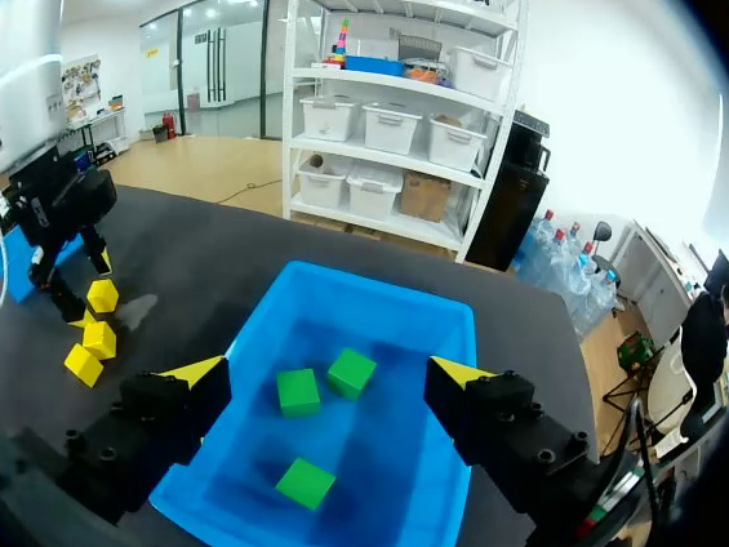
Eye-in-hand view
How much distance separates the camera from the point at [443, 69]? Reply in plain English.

It's roughly 1.06 m from the lens.

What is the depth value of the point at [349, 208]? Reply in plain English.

Its depth is about 1.55 m.

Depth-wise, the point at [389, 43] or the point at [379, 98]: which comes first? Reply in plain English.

The point at [389, 43] is closer.

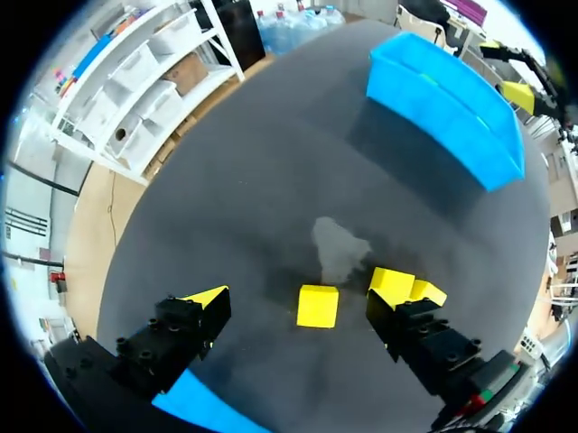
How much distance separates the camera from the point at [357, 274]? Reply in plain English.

It's roughly 0.17 m from the lens.

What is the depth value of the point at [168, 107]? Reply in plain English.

Its depth is about 0.85 m.

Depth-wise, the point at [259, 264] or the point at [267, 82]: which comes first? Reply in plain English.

The point at [259, 264] is closer.

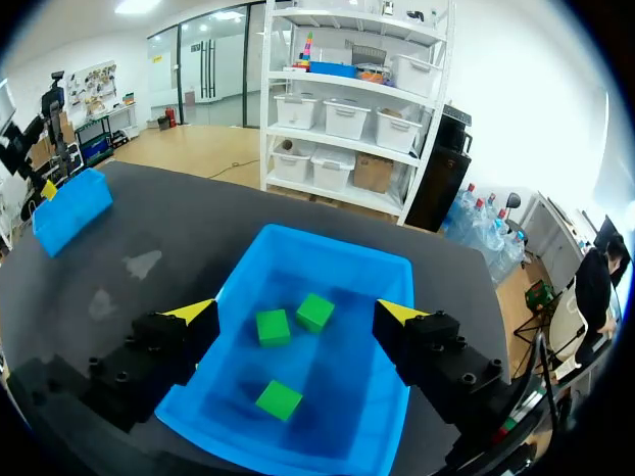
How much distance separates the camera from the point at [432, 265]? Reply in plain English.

It's roughly 0.33 m from the lens.

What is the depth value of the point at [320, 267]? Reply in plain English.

Its depth is about 0.25 m.

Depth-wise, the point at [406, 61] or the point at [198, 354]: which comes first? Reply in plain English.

The point at [198, 354] is closer.

